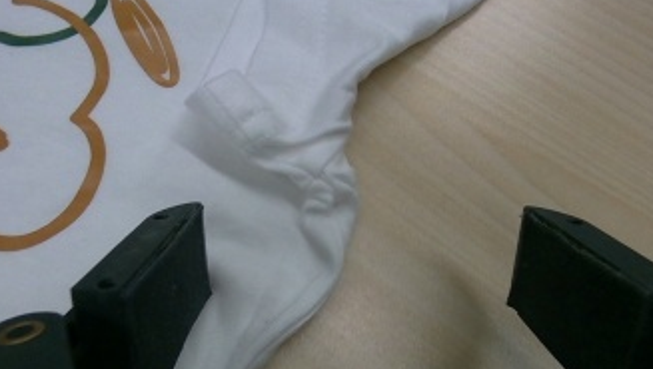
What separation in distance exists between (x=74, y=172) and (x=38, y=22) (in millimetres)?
55

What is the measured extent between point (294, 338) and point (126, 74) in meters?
0.09

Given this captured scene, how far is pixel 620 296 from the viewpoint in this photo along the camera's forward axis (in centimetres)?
6.6

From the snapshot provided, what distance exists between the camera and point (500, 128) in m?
0.14

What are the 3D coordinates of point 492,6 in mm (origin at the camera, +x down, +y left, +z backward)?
(-70, -66, -175)

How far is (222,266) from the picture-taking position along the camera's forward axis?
0.10m

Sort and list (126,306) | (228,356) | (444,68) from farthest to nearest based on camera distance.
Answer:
(444,68), (228,356), (126,306)

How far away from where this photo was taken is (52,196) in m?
0.11

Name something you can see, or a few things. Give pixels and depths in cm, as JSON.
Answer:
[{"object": "shirt", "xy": [46, 162], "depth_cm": 11.0}]

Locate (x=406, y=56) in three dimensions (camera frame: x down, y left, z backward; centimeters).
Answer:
(-4.4, -2.8, -15.3)

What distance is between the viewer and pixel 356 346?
0.10 meters

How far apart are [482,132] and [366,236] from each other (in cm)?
5.6

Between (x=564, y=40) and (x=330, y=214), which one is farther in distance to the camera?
(x=564, y=40)

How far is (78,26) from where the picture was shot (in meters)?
0.13

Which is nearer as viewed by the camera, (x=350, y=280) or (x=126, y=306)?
(x=126, y=306)

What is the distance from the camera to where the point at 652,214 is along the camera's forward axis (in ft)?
0.46

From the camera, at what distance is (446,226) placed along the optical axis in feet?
0.41

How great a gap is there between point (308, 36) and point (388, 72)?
0.095ft
